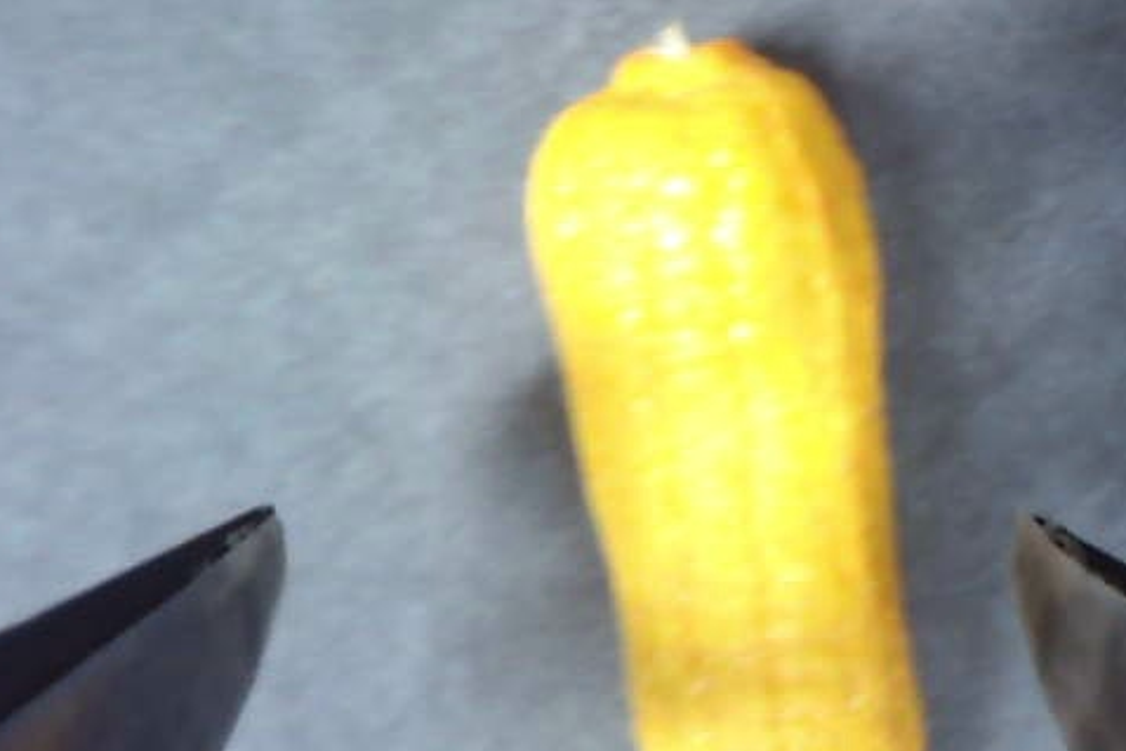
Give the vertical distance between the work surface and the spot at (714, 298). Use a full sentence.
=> Relative to the work surface, the height of the spot at (714, 298) is 39 millimetres.
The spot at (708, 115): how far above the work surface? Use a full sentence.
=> Measured up from the work surface, the spot at (708, 115) is at 35 millimetres.
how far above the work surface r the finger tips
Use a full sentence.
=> The tool tip's height over the work surface is 30 millimetres.
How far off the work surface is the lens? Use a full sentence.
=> The lens's height over the work surface is 158 millimetres.
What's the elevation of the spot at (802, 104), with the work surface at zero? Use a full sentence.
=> Measured up from the work surface, the spot at (802, 104) is at 29 millimetres.
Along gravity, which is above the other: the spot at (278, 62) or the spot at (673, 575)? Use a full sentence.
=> The one that's higher is the spot at (673, 575).
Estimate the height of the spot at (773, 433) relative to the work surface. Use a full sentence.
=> Relative to the work surface, the height of the spot at (773, 433) is 38 millimetres.
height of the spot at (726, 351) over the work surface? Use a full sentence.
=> Measured up from the work surface, the spot at (726, 351) is at 39 millimetres.
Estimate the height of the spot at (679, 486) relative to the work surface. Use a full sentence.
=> Measured up from the work surface, the spot at (679, 486) is at 37 millimetres.
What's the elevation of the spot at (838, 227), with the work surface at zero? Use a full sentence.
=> Relative to the work surface, the height of the spot at (838, 227) is 32 millimetres.
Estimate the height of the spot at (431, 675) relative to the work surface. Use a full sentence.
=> Relative to the work surface, the height of the spot at (431, 675) is 0 millimetres.
